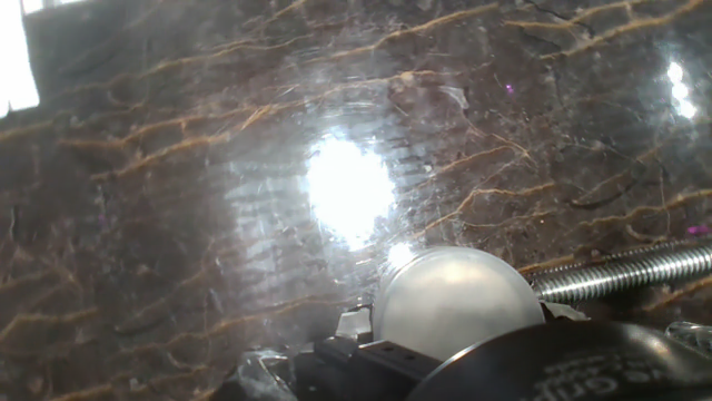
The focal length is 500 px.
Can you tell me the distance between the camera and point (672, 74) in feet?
0.927

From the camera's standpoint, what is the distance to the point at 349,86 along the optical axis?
0.283 metres

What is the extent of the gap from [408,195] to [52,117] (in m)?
0.204

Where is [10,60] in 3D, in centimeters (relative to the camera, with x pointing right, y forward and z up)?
(-20.1, 28.6, 8.1)

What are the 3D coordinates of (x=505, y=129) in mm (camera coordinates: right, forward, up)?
(79, 280, 41)

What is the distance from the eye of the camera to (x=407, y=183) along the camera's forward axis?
279 mm

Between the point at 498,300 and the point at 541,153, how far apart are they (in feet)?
0.391

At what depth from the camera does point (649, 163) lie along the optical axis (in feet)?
0.913

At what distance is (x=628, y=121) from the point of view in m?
0.280

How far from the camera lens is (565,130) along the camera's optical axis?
0.280 metres

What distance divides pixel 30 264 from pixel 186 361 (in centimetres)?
10.1

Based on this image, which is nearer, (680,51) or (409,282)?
(409,282)

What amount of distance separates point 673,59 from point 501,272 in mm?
184

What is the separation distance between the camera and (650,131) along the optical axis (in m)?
0.280

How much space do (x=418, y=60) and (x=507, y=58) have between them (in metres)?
0.050

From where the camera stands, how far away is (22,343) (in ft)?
0.898

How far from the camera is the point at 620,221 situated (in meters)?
0.276

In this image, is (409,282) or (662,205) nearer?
(409,282)

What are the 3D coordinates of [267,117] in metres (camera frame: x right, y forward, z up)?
(-0.054, 0.282, 0.048)

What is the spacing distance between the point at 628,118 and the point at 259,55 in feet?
0.684
